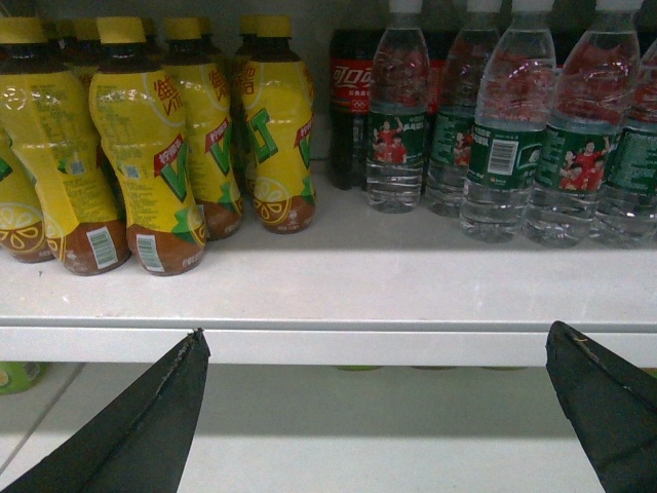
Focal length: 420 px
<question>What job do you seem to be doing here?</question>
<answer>You seem to be handling bottled drinks on a store shelf.</answer>
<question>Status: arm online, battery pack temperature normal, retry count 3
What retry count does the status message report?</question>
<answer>3 retries</answer>
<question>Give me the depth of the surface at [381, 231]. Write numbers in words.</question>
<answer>Forty-five centimetres.</answer>
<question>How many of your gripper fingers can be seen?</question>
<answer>Two</answer>
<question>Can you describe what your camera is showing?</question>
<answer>Yellow-labelled drink bottles, dark cola bottles and clear water bottles with green labels stand on a white shelf, with two dark gripper fingers in front of it.</answer>
